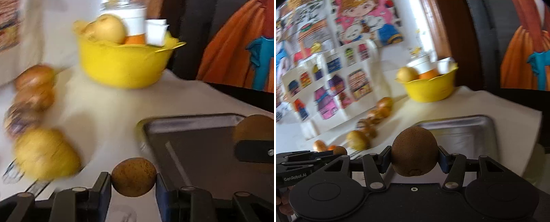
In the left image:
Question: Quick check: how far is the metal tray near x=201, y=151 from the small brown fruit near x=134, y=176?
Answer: ~204 mm

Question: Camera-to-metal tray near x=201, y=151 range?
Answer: ~333 mm

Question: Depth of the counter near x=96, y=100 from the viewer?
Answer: ~415 mm

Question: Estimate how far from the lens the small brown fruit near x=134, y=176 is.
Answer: ~151 mm

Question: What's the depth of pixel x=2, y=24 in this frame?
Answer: ~307 mm

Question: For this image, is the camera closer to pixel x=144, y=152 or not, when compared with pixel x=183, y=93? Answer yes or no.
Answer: yes

